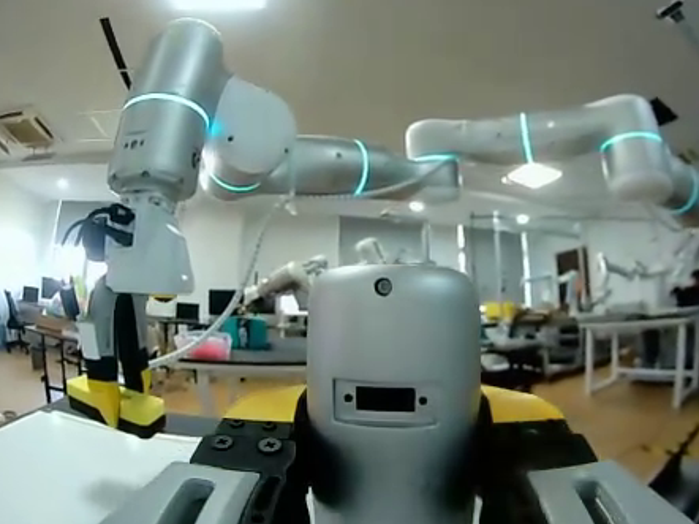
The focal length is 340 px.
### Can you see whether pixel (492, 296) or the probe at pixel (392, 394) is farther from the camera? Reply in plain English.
It would be pixel (492, 296).

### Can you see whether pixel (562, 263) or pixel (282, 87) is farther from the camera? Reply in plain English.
It would be pixel (562, 263).

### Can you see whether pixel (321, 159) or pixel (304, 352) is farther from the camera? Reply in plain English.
It would be pixel (304, 352).

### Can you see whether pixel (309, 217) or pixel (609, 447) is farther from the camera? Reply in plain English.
It would be pixel (309, 217).

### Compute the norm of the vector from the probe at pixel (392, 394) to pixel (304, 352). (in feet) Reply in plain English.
Close to 5 feet.

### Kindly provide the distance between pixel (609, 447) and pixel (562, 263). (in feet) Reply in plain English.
Looks like 13 feet.

